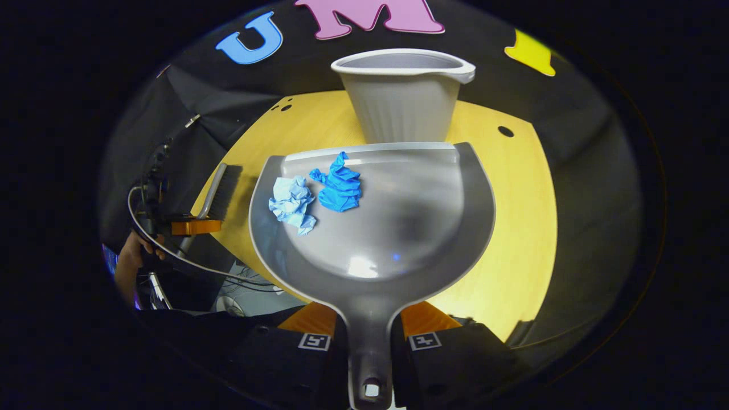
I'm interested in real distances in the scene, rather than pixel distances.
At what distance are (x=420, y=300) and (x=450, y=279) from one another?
0.02m

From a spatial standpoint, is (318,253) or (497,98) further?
(497,98)

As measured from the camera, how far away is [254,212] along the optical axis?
13.1 centimetres

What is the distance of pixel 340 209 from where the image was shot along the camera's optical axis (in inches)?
6.29

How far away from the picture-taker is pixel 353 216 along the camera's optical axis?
0.16m

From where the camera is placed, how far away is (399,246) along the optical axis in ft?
0.47

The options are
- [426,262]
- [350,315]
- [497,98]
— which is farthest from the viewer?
[497,98]

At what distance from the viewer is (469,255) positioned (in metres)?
0.11

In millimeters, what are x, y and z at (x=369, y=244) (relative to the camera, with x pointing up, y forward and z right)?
(-33, 149, 4)

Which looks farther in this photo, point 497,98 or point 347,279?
point 497,98

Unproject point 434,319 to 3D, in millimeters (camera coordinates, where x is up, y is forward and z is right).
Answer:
(-71, 80, 39)

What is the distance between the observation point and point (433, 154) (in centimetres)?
16.3

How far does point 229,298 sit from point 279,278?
1402mm

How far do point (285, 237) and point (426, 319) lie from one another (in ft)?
0.44

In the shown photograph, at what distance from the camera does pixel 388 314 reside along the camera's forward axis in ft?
0.30

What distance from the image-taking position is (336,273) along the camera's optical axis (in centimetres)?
13.9

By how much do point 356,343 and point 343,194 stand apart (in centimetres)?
13.1

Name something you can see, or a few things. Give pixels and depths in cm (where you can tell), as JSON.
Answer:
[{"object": "grey dustpan", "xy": [398, 228], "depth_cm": 15.1}, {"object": "white ribbed garbage bin", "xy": [402, 103]}]
